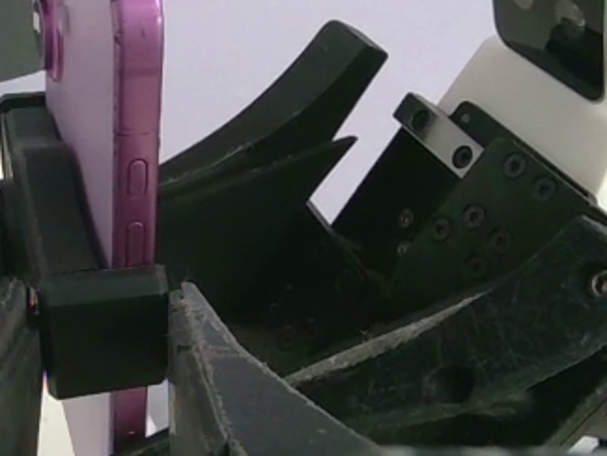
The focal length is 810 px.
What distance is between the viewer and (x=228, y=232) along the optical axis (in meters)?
0.235

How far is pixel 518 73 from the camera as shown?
227 mm

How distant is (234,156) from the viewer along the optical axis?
0.743ft

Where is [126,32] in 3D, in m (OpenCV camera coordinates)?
(-0.024, -0.026, 0.106)

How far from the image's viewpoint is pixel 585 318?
0.168m

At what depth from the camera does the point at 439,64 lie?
2.298 feet

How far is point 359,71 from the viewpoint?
235 mm

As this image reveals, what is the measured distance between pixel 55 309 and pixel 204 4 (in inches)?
22.90

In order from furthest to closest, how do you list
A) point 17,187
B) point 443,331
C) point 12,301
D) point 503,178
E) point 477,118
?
point 477,118 > point 503,178 > point 443,331 > point 17,187 > point 12,301

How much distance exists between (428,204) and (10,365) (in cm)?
15.4

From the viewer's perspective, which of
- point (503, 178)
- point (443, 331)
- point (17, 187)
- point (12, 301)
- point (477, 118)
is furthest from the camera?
point (477, 118)

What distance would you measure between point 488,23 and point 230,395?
648 mm

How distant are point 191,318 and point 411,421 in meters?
0.069

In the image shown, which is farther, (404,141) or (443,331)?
(404,141)

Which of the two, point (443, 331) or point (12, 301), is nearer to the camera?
point (12, 301)

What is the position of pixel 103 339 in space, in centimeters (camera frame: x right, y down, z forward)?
(-3.4, 1.9, 13.5)

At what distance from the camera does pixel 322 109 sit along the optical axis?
0.765ft

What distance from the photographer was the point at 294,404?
0.297ft

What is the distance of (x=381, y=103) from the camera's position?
0.708 meters

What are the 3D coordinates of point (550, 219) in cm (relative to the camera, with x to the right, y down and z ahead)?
(5.3, -0.2, 19.5)

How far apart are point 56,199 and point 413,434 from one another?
0.294ft

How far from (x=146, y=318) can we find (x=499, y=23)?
141 mm

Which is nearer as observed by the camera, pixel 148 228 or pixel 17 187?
pixel 148 228
